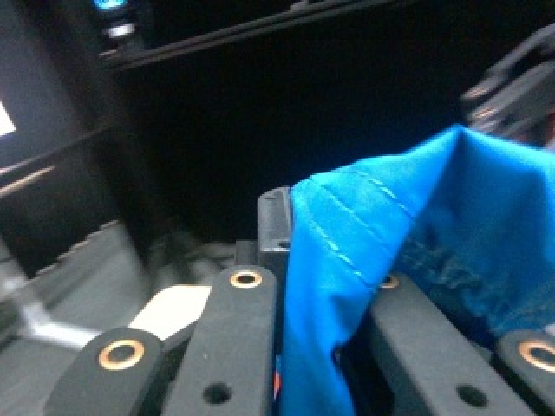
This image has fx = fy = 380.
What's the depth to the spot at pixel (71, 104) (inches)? about 50.2 inches
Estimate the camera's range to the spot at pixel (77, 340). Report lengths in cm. about 150.0 centimeters
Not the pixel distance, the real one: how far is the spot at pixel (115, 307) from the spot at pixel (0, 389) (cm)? about 50.6 centimeters
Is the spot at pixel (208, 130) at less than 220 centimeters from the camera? yep
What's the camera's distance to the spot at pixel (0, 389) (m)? about 1.379 meters
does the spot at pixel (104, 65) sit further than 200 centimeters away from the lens nope
